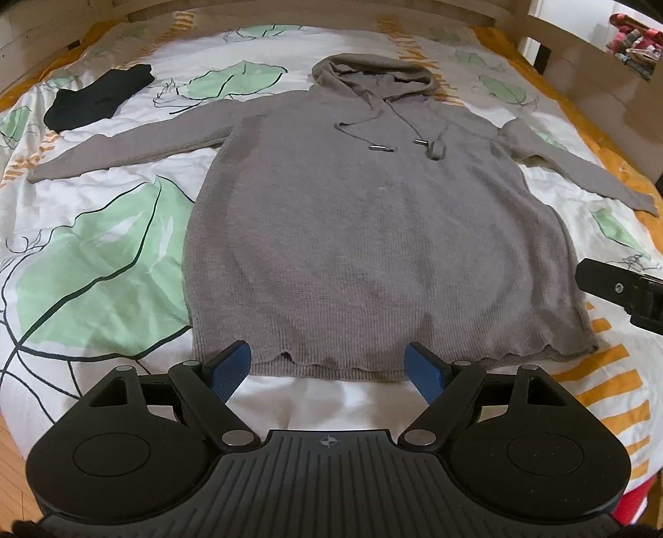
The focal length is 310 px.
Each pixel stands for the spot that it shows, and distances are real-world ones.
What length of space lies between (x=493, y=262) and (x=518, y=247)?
47 mm

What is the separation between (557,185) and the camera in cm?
36.9

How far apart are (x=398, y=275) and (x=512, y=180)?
248mm

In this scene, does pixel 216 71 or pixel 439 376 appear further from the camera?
pixel 216 71

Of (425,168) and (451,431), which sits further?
(425,168)

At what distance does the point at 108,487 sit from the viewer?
0.121 ft

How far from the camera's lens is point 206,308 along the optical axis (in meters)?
0.223

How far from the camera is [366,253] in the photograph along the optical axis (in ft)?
0.916

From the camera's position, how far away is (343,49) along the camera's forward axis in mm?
656

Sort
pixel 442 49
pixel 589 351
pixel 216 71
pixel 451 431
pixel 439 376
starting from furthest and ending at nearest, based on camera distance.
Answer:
pixel 442 49 > pixel 216 71 > pixel 589 351 > pixel 439 376 > pixel 451 431

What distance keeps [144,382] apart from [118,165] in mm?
427

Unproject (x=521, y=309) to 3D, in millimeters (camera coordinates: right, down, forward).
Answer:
(184, 30, 254)

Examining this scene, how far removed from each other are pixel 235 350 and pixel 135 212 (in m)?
0.281

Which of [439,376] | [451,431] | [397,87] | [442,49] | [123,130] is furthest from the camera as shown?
[442,49]

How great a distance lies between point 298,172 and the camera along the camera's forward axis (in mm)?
340

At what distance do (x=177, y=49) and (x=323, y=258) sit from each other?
37.96 inches

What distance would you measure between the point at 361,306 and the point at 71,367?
0.223 meters

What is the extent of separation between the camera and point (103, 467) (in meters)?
0.041

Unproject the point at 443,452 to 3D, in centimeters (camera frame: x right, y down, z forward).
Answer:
(2.5, 3.9, 5.7)

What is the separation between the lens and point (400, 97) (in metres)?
0.477

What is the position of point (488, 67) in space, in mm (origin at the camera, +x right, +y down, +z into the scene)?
(488, -644, 686)

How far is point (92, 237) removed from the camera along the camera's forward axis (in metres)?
0.266

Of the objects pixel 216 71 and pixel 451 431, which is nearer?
pixel 451 431
